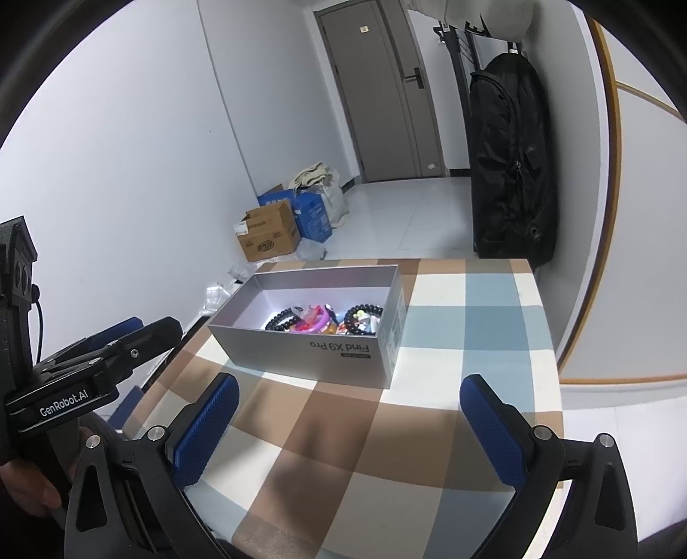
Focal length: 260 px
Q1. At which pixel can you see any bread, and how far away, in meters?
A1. bread not found

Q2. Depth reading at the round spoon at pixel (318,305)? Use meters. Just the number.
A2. round spoon not found

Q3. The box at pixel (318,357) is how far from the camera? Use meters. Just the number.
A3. 0.209

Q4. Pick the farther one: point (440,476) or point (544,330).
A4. point (544,330)

